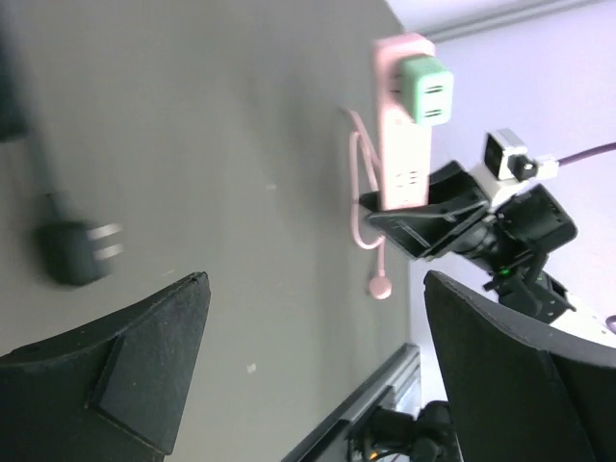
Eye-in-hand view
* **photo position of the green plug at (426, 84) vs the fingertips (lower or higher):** higher
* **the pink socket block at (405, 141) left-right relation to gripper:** right
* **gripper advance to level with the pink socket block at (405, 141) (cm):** 20.2
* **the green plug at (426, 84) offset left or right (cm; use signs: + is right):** 7.8
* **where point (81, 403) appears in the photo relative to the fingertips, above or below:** below
